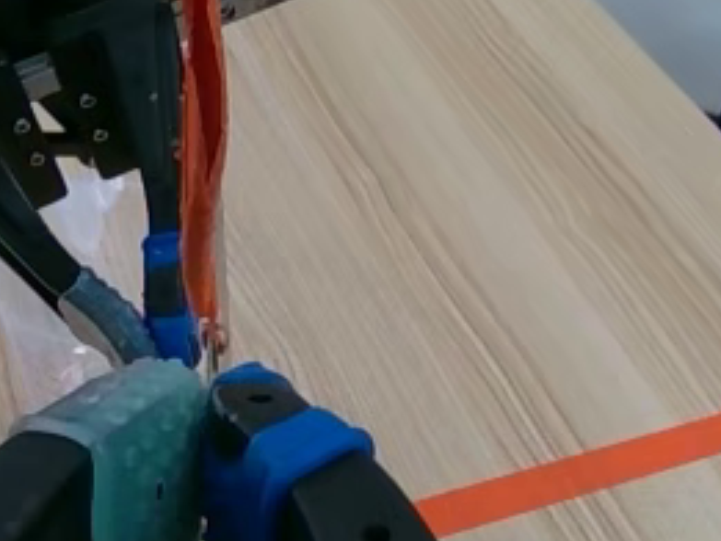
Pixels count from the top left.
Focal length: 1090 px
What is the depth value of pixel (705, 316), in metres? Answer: Looks like 0.558 m.
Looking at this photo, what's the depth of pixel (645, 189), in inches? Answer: The camera is 24.6 in from pixel (645, 189).
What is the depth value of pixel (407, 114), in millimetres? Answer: Depth: 654 mm.
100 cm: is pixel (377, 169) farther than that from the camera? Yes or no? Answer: No
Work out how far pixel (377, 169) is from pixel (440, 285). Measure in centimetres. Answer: That's roughly 9.3 cm.
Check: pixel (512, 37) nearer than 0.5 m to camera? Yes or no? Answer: No
